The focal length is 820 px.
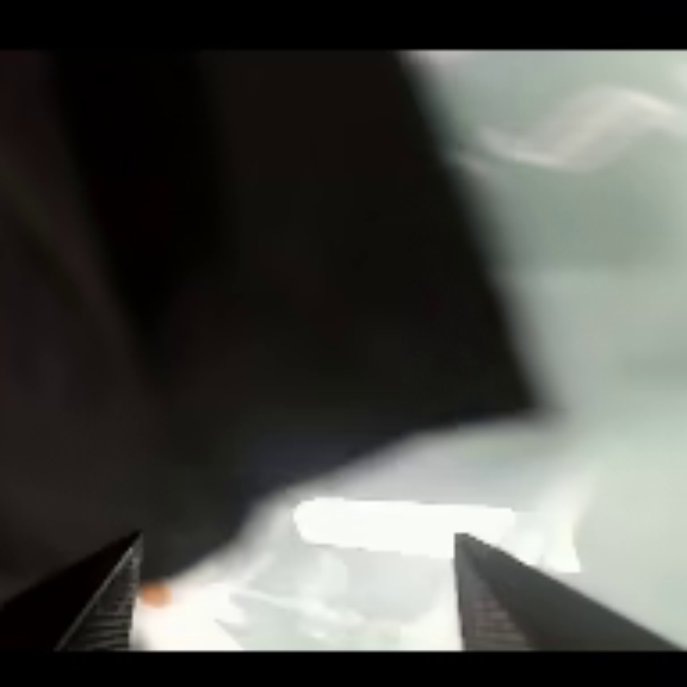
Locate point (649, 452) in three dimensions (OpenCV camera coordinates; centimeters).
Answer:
(6.2, 2.2, 16.9)

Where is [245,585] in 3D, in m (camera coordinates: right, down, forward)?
(-0.036, 0.088, 0.294)

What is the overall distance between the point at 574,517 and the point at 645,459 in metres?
0.03

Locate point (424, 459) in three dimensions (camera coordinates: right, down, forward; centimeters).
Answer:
(2.0, 3.0, 20.8)

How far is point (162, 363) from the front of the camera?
0.800 ft

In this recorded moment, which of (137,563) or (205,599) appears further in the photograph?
(205,599)

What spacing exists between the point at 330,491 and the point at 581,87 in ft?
0.43

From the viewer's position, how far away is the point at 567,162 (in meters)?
0.15

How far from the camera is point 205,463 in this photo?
25.6 centimetres

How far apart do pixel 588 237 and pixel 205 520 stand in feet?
0.56

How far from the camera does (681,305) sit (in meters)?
0.15

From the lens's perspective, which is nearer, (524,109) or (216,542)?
(524,109)

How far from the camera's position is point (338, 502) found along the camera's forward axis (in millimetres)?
237

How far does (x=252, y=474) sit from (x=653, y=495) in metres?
0.12

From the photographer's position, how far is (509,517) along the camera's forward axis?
0.20 metres

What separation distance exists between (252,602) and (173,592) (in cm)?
5.0

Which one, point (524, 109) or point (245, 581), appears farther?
point (245, 581)

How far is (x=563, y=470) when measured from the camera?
184 millimetres

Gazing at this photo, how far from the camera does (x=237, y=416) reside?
0.24m

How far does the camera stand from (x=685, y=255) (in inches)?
5.81

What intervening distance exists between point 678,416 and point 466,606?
62 mm
